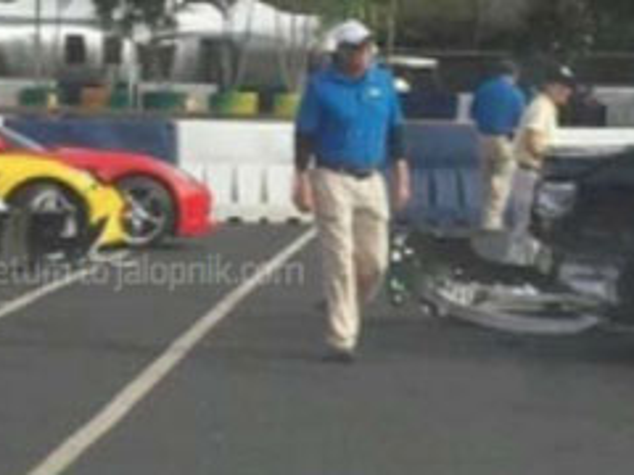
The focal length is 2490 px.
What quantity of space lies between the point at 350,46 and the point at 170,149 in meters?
11.4

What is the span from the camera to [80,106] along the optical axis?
48442mm

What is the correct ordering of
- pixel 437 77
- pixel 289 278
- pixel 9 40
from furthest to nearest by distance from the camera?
1. pixel 9 40
2. pixel 437 77
3. pixel 289 278

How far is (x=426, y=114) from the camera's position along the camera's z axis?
34689 mm

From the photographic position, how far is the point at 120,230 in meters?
17.5

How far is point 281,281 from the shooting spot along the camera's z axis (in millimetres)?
15864

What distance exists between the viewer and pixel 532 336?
12.3 meters

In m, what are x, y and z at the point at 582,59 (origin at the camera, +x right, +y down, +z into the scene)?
(5.85, -3.93, 55.27)

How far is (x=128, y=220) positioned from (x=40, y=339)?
6.27 meters

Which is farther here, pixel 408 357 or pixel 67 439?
pixel 408 357

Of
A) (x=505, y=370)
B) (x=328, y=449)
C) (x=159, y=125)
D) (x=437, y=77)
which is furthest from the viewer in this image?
(x=437, y=77)

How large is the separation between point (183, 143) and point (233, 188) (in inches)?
30.0

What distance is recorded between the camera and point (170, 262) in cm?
1727

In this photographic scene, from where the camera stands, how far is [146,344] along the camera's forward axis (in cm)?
1167

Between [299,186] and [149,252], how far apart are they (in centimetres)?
726

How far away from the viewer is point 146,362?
35.8ft

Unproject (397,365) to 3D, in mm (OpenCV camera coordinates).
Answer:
(354, 563, 10986)

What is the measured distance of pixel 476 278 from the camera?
12.6 meters

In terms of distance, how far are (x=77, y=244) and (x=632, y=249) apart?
622 cm

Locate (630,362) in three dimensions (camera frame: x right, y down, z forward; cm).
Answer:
(141, 57, 1133)

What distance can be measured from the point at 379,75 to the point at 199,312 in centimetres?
266

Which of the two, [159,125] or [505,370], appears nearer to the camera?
[505,370]

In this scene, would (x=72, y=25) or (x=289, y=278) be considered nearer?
(x=289, y=278)
